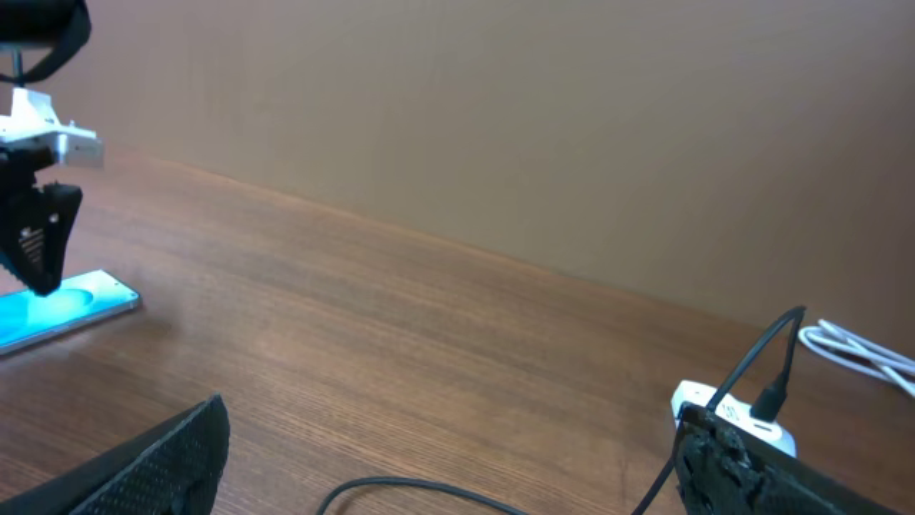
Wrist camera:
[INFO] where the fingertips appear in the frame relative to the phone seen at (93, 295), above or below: below
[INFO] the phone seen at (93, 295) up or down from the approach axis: down
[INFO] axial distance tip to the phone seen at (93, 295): 0.260 m
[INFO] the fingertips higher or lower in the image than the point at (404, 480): higher
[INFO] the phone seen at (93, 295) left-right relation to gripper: left
